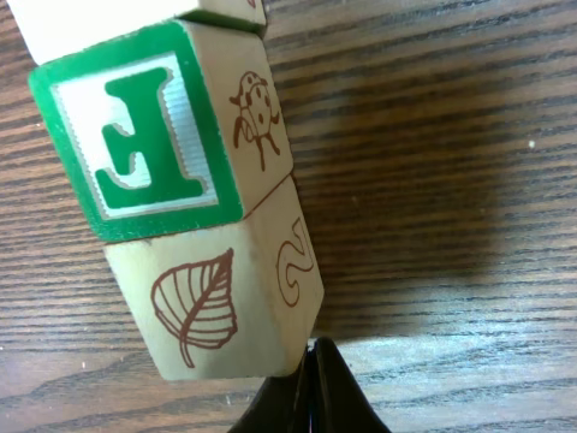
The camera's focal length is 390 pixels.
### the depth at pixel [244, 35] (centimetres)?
7.0 centimetres

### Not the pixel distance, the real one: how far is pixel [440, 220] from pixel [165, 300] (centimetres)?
5.9 centimetres

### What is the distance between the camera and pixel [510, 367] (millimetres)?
92 millimetres

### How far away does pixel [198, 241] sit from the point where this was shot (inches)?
2.6 inches

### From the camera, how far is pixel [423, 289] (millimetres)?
91 millimetres

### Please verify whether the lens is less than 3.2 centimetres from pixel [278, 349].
No

